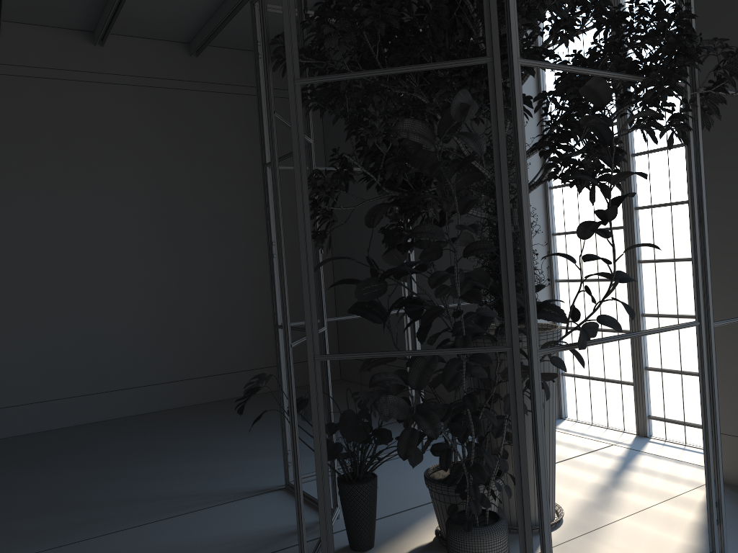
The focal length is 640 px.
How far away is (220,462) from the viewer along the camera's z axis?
17.0 ft

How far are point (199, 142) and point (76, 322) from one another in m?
2.52

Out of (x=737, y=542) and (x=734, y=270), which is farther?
(x=734, y=270)

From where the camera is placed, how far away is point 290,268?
8.30 metres

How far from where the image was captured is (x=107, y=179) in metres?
7.16

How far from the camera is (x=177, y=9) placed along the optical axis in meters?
6.67

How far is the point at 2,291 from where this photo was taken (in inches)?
260

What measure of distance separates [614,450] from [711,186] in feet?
6.79

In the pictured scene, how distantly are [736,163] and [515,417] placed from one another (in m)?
2.44

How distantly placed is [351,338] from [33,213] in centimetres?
396

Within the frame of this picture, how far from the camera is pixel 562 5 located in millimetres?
2800

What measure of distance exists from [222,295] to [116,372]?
4.88 feet

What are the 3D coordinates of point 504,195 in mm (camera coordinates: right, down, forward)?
(511, -305, 2406)

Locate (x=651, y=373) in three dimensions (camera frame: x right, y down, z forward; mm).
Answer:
(2217, 762, 5023)

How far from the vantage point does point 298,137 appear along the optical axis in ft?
8.27

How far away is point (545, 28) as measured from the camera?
332 centimetres

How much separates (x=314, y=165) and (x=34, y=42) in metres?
4.83

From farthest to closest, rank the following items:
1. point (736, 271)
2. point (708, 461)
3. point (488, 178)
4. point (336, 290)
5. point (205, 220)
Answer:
point (336, 290), point (205, 220), point (736, 271), point (488, 178), point (708, 461)

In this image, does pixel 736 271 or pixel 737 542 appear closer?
pixel 737 542

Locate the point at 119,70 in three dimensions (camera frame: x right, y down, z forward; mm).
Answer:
(-2832, -2341, 7247)

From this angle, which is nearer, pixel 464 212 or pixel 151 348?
pixel 464 212

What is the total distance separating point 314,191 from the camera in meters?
3.07

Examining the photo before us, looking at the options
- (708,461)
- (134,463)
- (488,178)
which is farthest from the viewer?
(134,463)
